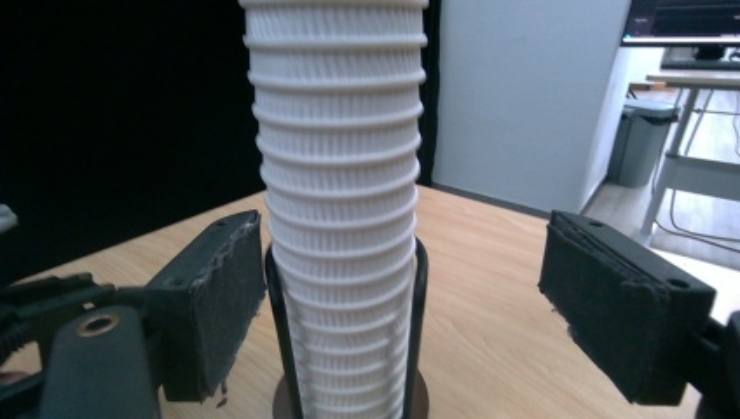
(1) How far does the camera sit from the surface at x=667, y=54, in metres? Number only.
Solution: 1.404
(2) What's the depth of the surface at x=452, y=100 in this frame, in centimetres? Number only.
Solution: 192.0
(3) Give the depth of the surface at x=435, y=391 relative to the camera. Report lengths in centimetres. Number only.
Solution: 27.8
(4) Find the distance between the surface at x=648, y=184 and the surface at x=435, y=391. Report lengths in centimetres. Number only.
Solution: 248.0
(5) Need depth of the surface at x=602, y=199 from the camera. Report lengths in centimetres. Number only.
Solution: 202.4
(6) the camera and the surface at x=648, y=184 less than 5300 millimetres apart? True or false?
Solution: true
